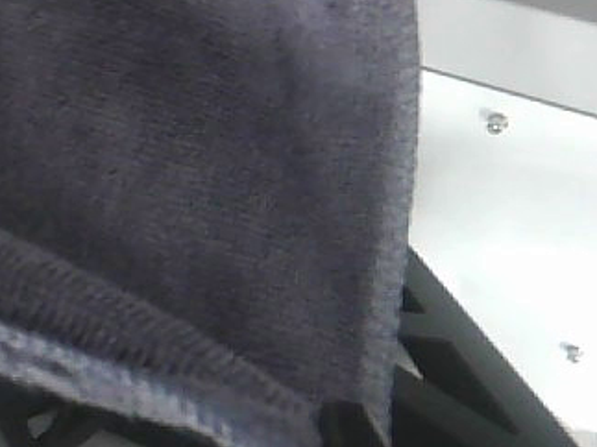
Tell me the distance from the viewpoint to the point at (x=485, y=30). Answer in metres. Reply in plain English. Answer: Measured from the camera, the point at (x=485, y=30) is 0.376m away.
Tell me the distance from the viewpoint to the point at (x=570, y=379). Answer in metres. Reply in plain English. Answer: Measured from the camera, the point at (x=570, y=379) is 0.530m away.
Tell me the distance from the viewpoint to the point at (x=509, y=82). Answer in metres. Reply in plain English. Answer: Measured from the camera, the point at (x=509, y=82) is 0.377m away.
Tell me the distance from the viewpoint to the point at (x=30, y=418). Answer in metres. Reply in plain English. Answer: Measured from the camera, the point at (x=30, y=418) is 0.293m away.
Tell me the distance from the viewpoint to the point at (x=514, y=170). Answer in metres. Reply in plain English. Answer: Measured from the camera, the point at (x=514, y=170) is 0.411m away.
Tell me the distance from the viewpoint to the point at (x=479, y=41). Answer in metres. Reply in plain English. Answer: Measured from the camera, the point at (x=479, y=41) is 0.377m away.
